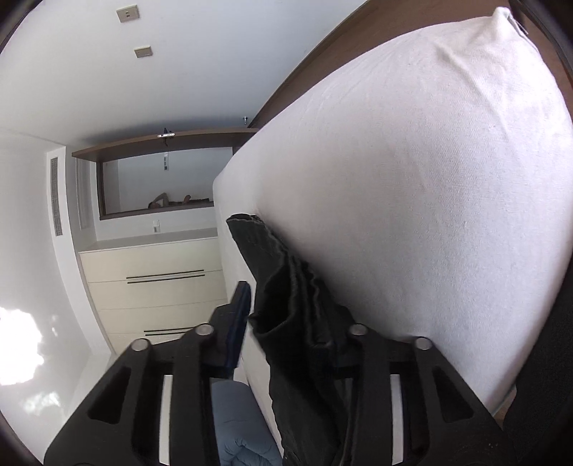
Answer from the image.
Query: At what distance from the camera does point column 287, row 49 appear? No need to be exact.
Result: Point column 287, row 49 sits 3 feet from the camera.
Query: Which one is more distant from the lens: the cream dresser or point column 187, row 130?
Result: Seen from the camera, of the cream dresser and point column 187, row 130 the further one is the cream dresser.
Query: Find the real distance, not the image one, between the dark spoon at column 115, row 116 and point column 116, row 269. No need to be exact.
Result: I can't spot any dark spoon.
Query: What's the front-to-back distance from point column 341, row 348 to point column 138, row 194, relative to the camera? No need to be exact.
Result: Point column 138, row 194 sits deeper in the scene than point column 341, row 348, by 10 feet.
